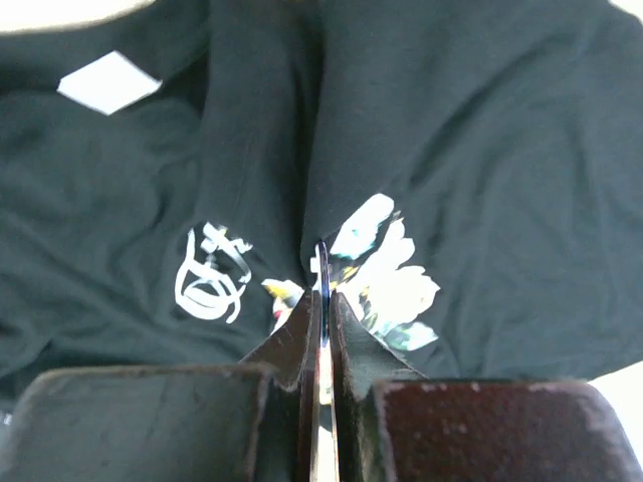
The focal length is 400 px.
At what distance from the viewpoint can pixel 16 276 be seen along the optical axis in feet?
0.79

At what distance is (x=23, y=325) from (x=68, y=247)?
7.2 cm

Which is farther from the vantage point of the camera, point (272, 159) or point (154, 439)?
point (272, 159)

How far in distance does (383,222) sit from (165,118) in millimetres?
139

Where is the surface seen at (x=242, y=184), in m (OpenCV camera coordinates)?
(-0.045, -0.033, 0.205)

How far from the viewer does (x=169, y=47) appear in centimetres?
17.7

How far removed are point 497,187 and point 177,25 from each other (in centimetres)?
21.6

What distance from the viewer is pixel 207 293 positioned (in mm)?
266

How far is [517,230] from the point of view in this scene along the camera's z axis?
0.995ft

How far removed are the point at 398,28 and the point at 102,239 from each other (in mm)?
205

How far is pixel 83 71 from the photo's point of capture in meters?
0.18

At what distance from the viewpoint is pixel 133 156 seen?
8.41 inches

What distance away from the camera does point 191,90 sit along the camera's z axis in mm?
196

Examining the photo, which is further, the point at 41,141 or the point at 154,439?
the point at 41,141

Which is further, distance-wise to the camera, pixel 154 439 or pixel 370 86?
pixel 370 86

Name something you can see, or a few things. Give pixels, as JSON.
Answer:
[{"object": "brooch", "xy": [323, 262]}]

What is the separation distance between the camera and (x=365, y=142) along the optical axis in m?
0.20

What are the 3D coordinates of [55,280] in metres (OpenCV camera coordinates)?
(-0.174, 0.021, 0.248)
